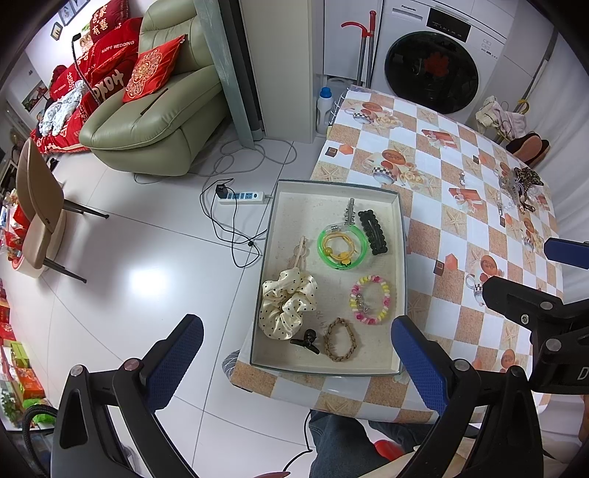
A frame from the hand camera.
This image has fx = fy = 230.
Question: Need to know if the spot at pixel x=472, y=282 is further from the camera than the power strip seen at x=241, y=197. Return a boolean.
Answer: False

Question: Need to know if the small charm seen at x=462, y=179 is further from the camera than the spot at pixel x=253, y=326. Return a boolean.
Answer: True

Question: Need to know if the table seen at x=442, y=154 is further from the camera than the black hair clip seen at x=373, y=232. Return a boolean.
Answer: True

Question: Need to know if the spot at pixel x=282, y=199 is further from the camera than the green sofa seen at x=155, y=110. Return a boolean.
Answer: False

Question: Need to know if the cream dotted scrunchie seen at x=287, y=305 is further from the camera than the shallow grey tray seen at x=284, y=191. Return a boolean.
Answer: False

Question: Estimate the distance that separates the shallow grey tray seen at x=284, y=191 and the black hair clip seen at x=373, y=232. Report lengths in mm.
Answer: It's about 165 millimetres.

